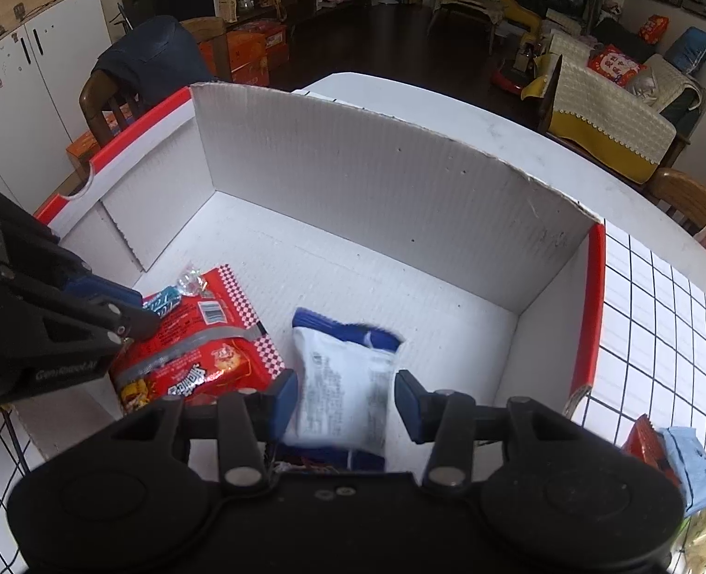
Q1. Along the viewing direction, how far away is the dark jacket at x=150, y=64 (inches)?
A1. 19 in

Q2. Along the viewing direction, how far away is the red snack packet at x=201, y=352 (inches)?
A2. 7 in

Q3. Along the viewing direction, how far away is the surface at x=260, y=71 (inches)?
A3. 64 in

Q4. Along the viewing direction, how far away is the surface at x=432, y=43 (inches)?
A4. 92 in

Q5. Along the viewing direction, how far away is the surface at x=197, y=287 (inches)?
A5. 8 in

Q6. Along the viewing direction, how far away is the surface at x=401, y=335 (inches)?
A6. 9 in

